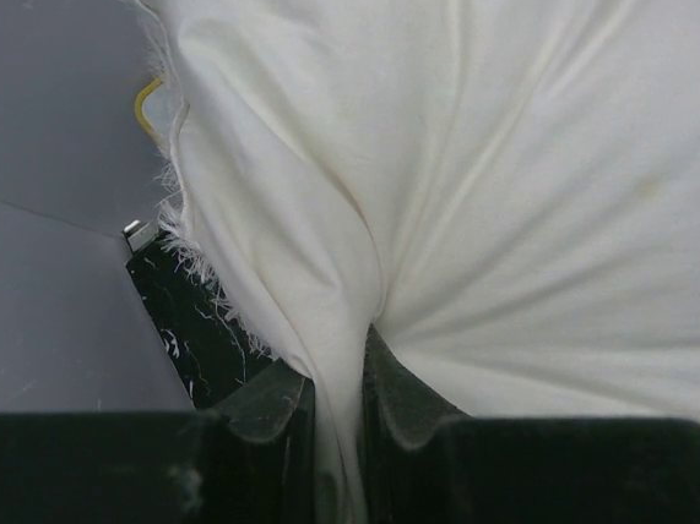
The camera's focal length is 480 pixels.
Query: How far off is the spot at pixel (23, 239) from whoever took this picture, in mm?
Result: That's 467 mm.
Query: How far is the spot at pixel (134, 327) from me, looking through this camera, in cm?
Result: The camera is 53.9 cm from the spot at pixel (134, 327).
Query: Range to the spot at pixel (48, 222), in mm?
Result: It's 513 mm away.
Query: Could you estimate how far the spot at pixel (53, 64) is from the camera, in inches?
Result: Looks like 15.1 in.
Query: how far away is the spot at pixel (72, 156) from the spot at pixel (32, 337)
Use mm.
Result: It's about 179 mm.
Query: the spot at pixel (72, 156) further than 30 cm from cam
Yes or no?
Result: Yes
